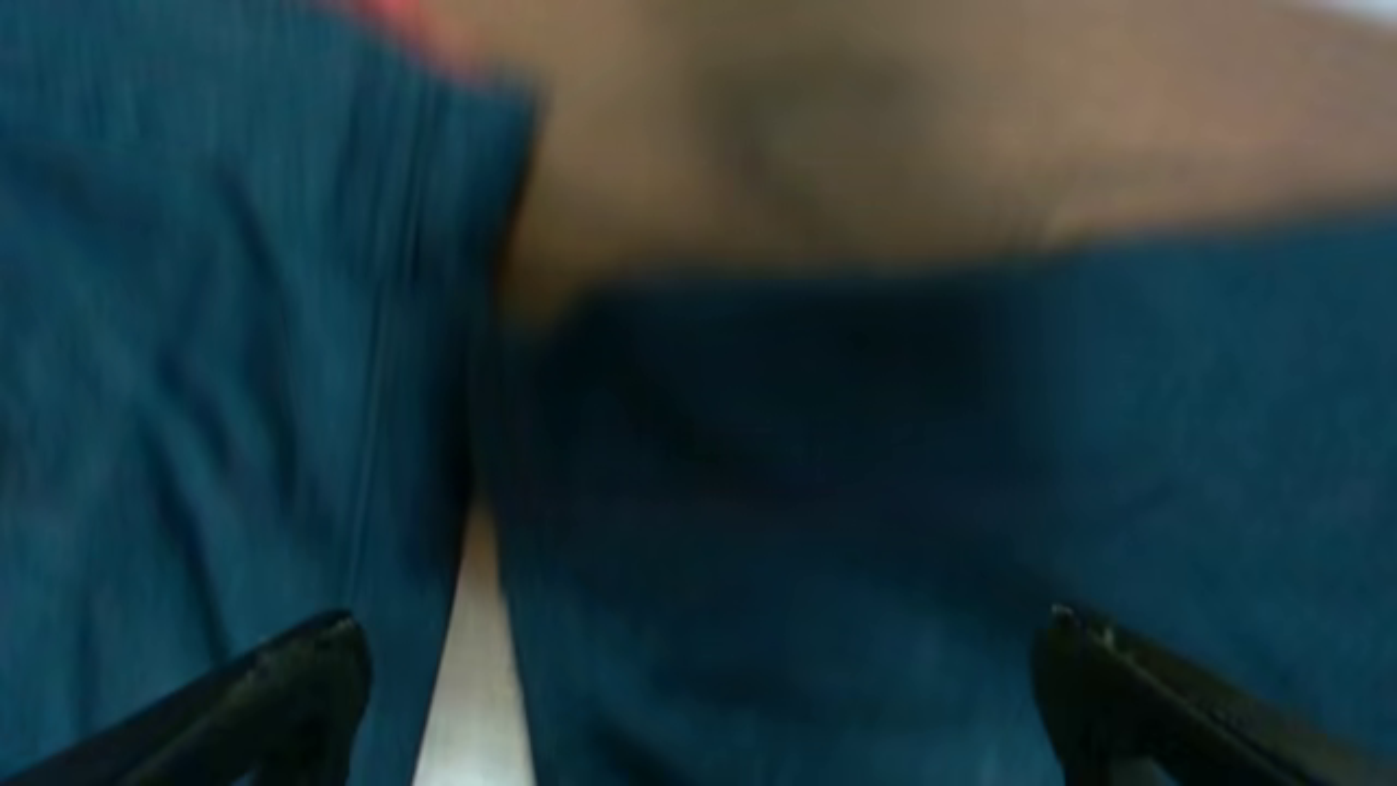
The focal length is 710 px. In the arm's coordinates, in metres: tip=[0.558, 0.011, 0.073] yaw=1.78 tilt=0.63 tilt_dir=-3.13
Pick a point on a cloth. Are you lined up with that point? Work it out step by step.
Cloth: at (258, 182)
Where the gripper would land if it went straight down: (655, 586)
Error right in the image ≈ -0.084 m
Error up in the image ≈ 0.081 m
Image right, in the arm's axes = (cos(yaw), sin(yaw)) = (cos(1.78), sin(1.78)) = (-0.208, 0.978)
Image up, in the arm's axes = (-sin(yaw), cos(yaw)) = (-0.978, -0.208)
Move = error right * image right + error up * image up = -0.084 * (-0.208, 0.978) + 0.081 * (-0.978, -0.208) = (-0.062, -0.099) m
Goal = tip + move = (0.558, 0.011) + (-0.062, -0.099) = (0.496, -0.088) m
Distance to move = sqrt((-0.062)^2 + (-0.099)^2) = 0.117 m
Lined up (within 0.02 m)? 0.117 >= 0.02, so no
